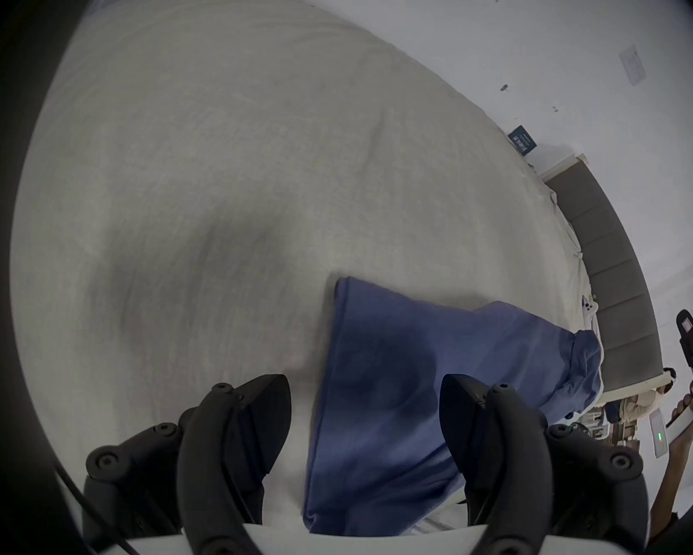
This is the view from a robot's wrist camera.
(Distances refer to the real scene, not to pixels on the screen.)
Compute the norm of the vector from point (355, 220) to point (387, 274).
4.4 centimetres
Compute the norm of the vector from point (523, 216) to point (301, 312).
51.2 centimetres
Compute the norm of the vector from point (476, 279) to point (312, 414).
19.8 centimetres
Check the photo: how much farther is point (523, 216) than point (387, 274)?
24.0 centimetres
Range to point (355, 220)?
16.2 centimetres
Compare the depth of point (397, 227) and point (301, 312). Which is farther?
point (397, 227)
Distance of point (312, 414) from the lens?
10.8 centimetres
From this vantage point, how far off is point (476, 279)?
21.6 centimetres
